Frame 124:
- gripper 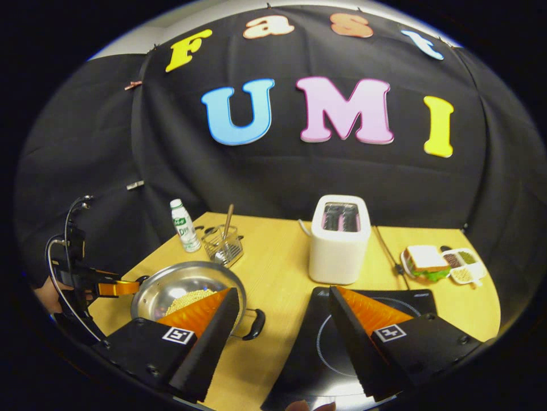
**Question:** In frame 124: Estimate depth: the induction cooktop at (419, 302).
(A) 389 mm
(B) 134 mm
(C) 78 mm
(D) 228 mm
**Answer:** (D) 228 mm

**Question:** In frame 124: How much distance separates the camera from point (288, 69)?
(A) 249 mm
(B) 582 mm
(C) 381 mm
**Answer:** (B) 582 mm

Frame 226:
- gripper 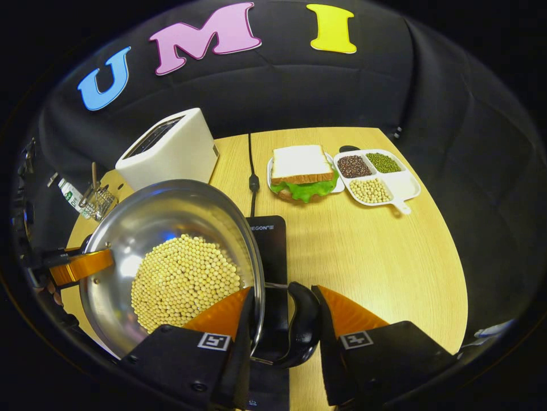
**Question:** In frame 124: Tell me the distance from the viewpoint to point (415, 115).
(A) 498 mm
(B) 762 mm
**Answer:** (A) 498 mm

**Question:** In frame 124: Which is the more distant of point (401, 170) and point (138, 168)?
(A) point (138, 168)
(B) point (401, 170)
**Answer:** (A) point (138, 168)

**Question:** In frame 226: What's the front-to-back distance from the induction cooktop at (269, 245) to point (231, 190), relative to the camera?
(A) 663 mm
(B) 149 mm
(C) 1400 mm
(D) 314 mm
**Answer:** (B) 149 mm

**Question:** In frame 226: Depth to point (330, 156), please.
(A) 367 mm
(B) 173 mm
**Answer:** (A) 367 mm

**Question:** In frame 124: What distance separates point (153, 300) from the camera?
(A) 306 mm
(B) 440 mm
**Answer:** (A) 306 mm

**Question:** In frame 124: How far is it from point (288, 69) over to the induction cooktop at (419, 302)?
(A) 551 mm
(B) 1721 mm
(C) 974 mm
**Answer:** (C) 974 mm

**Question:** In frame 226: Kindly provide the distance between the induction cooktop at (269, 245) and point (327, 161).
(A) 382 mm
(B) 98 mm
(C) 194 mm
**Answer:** (C) 194 mm

